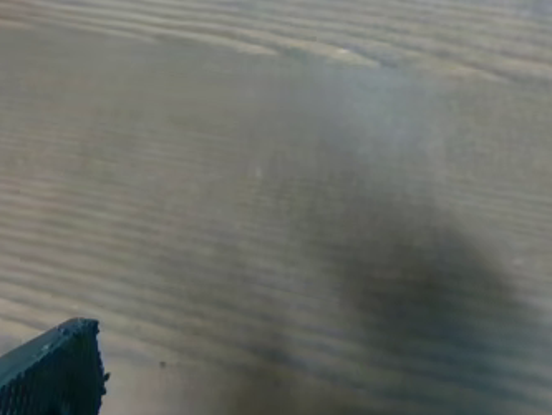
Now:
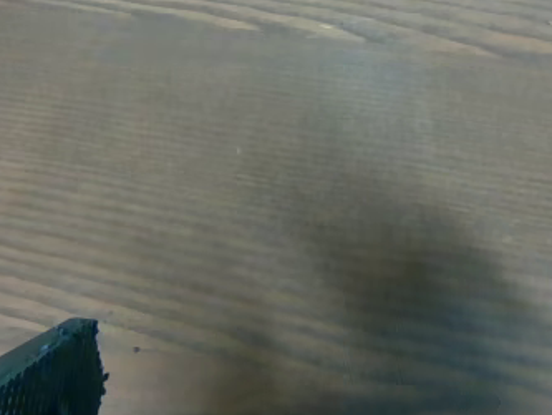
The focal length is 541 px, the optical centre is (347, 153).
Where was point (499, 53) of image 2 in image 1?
[510, 78]
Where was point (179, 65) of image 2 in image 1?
[202, 89]
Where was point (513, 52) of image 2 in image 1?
[523, 77]
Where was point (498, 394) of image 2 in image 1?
[507, 411]
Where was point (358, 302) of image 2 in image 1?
[373, 321]
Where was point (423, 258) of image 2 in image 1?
[435, 278]
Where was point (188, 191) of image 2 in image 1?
[210, 212]
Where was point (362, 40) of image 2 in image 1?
[376, 65]
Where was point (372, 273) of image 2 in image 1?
[386, 292]
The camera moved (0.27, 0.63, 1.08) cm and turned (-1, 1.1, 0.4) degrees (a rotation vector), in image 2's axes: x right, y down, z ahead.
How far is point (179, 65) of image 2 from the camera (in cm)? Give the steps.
Match in image 1: (202, 89)
Lens distortion: small
Without the rotation = (202, 89) rotated by (1, -1.1, -0.4) degrees = (190, 80)
Parallax in y = 80 - 65 = 15 px
Pixels from centre = 80 - 153 = -73 px
Depth = (focal length · move down - pixels from centre · move ahead) / parallax = (541 · 0.63 - (-73) · 1.08) / 15 = (340.83 - (-78.84)) / 15 = 419.67 / 15 = 28.0 cm
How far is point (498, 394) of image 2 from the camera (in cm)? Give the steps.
Match in image 1: (507, 411)
Lens distortion: small
Without the rotation = (507, 411) rotated by (1, -1.1, -0.4) degrees = (496, 397)
Parallax in y = 397 - 394 = 3 px, too small to triangulate
Depth by eye ≈ 19.3 cm
